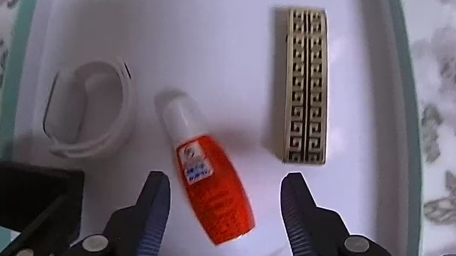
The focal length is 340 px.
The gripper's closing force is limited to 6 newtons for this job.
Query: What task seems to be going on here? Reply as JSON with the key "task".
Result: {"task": "picking up an item from a tray"}
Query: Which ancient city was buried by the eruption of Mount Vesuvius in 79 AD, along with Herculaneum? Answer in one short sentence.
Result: The city of Pompeii was buried by the eruption.
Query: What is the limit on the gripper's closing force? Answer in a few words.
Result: 6 newtons
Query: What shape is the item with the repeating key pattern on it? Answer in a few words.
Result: A long, thin rectangle
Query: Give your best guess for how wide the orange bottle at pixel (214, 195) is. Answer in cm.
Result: 2.6 cm
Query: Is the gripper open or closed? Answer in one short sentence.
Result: The gripper is open.
